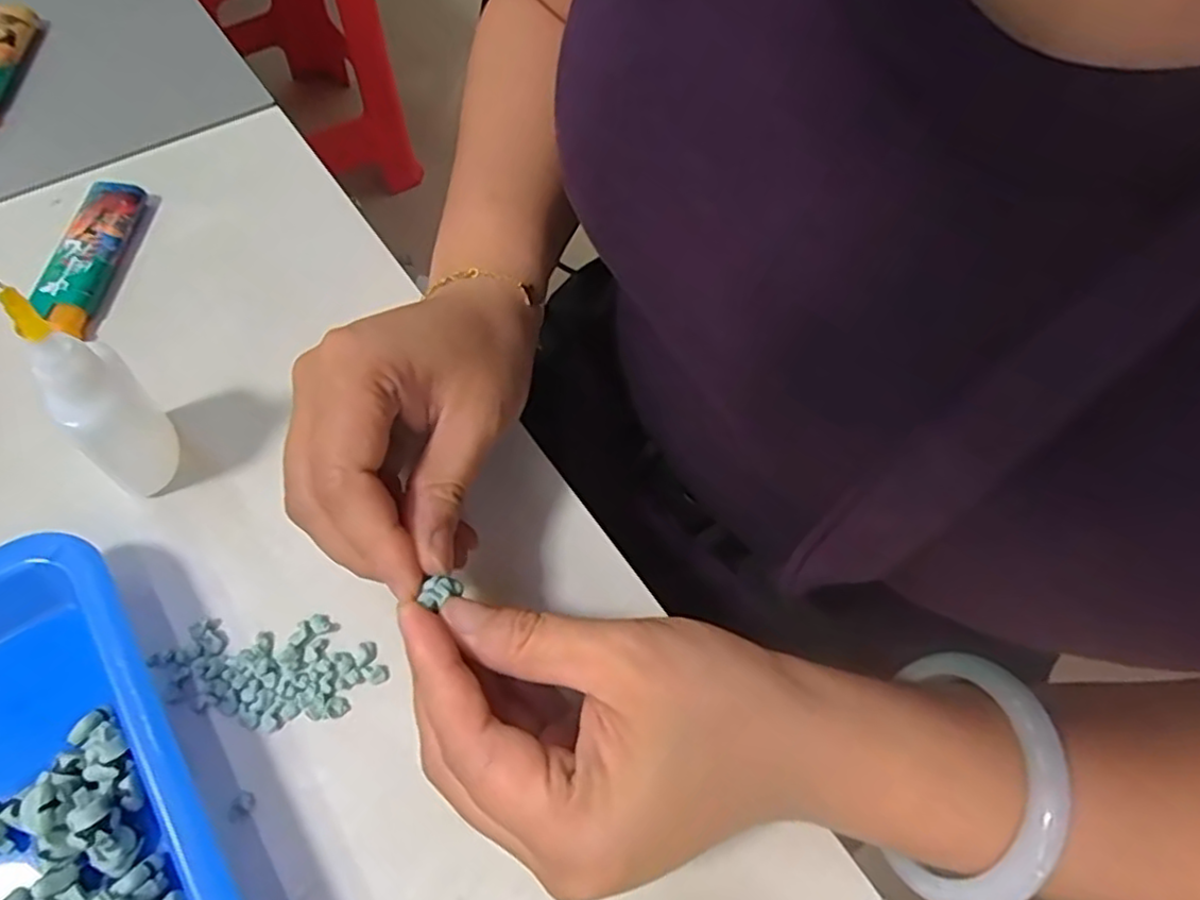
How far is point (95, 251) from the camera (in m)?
0.28
